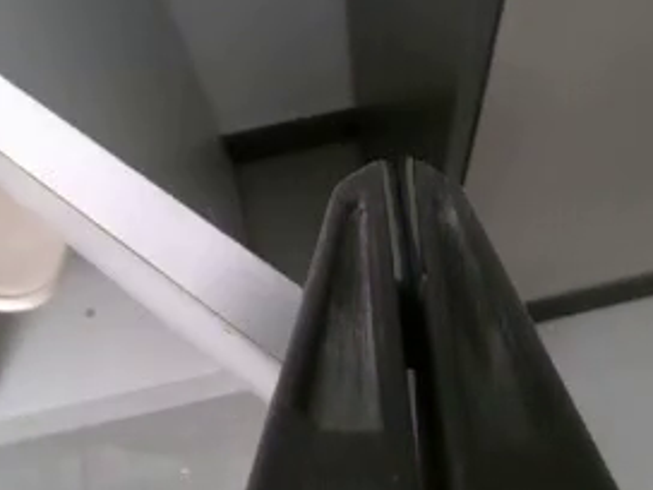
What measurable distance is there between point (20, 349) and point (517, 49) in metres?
0.694

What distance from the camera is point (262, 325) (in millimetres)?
133

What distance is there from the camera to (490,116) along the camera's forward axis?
0.427 m

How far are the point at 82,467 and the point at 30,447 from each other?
2.94 inches

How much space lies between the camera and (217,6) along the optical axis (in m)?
0.801

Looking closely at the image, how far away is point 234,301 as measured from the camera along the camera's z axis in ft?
0.441

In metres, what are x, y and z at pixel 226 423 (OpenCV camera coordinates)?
(-0.126, 0.227, 1.008)

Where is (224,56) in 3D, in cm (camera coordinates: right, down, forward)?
(-11.5, -21.5, 89.1)

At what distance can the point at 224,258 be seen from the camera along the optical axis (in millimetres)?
138

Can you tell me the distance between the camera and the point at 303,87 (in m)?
0.984

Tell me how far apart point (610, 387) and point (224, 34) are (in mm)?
641

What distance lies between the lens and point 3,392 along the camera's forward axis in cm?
86.5

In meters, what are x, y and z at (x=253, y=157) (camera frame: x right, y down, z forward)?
(-0.103, -0.125, 1.114)

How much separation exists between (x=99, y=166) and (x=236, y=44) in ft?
2.472

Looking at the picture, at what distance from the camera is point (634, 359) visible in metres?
1.001

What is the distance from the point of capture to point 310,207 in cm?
109.9
